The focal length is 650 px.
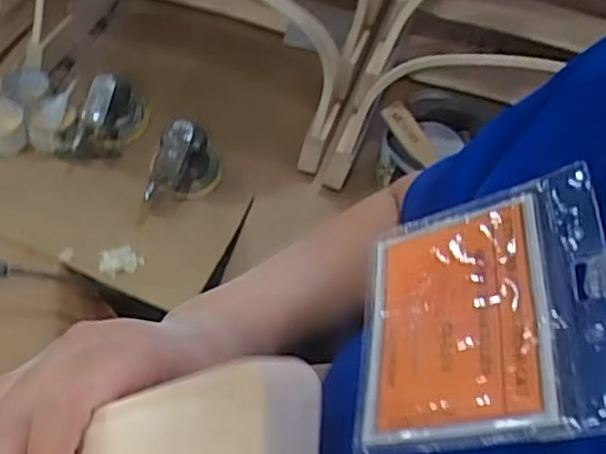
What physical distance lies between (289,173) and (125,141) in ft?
0.88

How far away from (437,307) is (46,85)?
95.0cm

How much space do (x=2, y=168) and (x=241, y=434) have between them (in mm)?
902

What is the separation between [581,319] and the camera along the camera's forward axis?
0.21 meters

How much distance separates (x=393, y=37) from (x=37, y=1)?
60.9 centimetres

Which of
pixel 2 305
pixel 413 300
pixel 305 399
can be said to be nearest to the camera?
pixel 305 399

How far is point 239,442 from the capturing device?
173 mm

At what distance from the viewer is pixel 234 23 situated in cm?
117.9

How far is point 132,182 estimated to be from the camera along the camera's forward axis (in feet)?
3.29

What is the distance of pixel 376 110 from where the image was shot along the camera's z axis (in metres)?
1.05

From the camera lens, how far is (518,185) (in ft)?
0.86

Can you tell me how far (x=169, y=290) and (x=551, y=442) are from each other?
0.71m

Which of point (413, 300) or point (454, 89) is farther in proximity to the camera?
point (454, 89)

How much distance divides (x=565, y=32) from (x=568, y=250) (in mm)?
1034

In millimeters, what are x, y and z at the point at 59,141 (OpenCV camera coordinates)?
(-381, -136, 973)

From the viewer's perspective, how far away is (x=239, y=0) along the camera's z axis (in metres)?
1.13

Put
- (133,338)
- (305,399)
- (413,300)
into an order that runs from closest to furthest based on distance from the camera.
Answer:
1. (305,399)
2. (133,338)
3. (413,300)

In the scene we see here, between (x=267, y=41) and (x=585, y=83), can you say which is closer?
(x=585, y=83)

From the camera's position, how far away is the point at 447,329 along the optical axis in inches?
9.38

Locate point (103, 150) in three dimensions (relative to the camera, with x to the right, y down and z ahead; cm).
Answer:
(-31.9, -12.2, 100.4)

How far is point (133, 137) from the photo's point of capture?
3.327ft

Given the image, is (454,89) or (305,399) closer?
(305,399)

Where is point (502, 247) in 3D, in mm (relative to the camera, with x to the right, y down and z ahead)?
(69, 8, 251)
